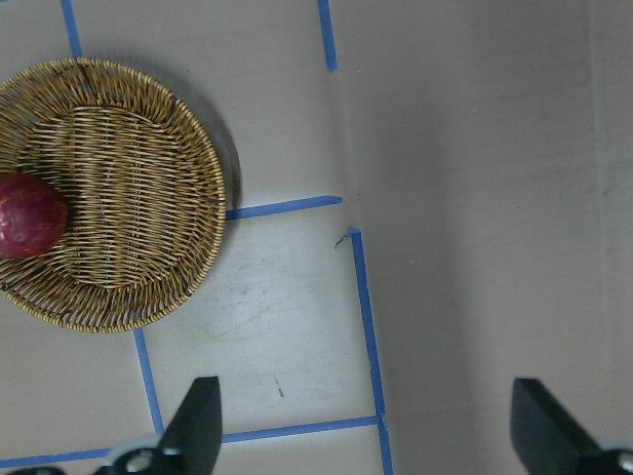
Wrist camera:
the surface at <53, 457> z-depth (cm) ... 54.0
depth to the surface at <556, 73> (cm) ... 44.1
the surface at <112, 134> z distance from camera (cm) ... 47.8
